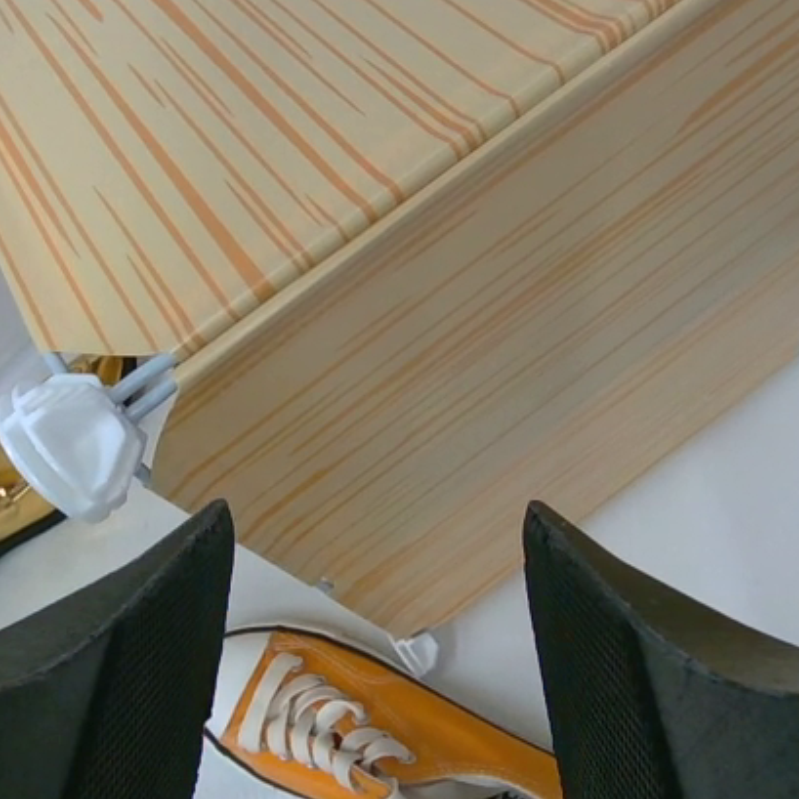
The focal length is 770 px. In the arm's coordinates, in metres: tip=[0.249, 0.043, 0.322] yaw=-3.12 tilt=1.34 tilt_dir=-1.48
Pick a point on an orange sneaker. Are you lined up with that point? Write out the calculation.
Orange sneaker: at (405, 762)
Spot straight below the gripper: (372, 517)
Offset right in the image ≈ -0.061 m (as if seen from straight overhead; perspective puts the point's pixel right of the landing spot)
Offset up in the image ≈ -0.036 m
Image right, in the arm's axes = (cos(yaw), sin(yaw)) = (cos(-3.12), sin(-3.12)) = (-1.000, -0.022)
Image up, in the arm's axes = (-sin(yaw), cos(yaw)) = (0.022, -1.000)
Move = offset right × image right + offset up × image up = -0.061 × (-1.000, -0.022) + (-0.036) × (0.022, -1.000) = (0.060, 0.037) m
New position = tip + move = (0.249, 0.043) + (0.060, 0.037) = (0.309, 0.080) m
Distance to move = √(0.060² + 0.037²) = 0.070 m
Lined up (within 0.02 m)? 0.070 ≥ 0.02, so no
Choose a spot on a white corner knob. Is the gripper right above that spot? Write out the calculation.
White corner knob: at (65, 444)
Spot straight below the gripper: (372, 517)
Offset right in the image ≈ -0.062 m
Offset up in the image ≈ 0.017 m
Image right, in the arm's axes = (cos(yaw), sin(yaw)) = (cos(-3.12), sin(-3.12)) = (-1.000, -0.022)
Image up, in the arm's axes = (-sin(yaw), cos(yaw)) = (0.022, -1.000)
Move = offset right × image right + offset up × image up = -0.062 × (-1.000, -0.022) + 0.017 × (0.022, -1.000) = (0.062, -0.016) m
New position = tip + move = (0.249, 0.043) + (0.062, -0.016) = (0.311, 0.027) m
Distance to move = √(0.062² + (-0.016)²) = 0.064 m
Lined up (within 0.02 m)? 0.064 ≥ 0.02, so no
